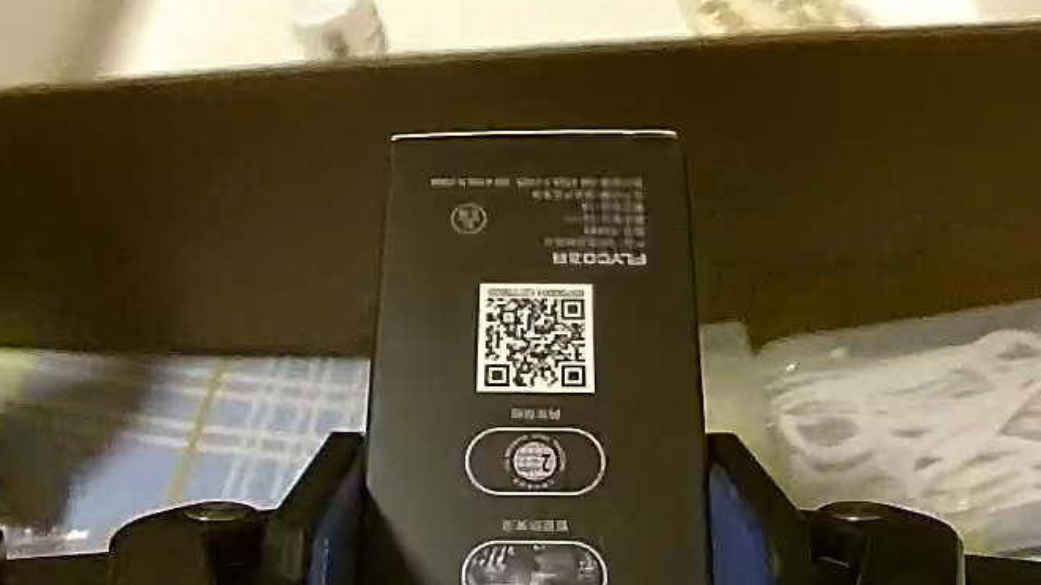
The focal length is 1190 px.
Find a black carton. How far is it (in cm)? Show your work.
Position in the image: (538, 519)
Edges: (366, 460), (704, 460)
Apparent size = 704 - 366 = 338 px
Real size ≈ 3.6 cm
Depth = focal length × real size / apparent size = 1190 × 3.6 / 338 = 12.7 cm
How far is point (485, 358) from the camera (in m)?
0.132
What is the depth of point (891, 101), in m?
0.225
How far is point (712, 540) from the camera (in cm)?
11.6
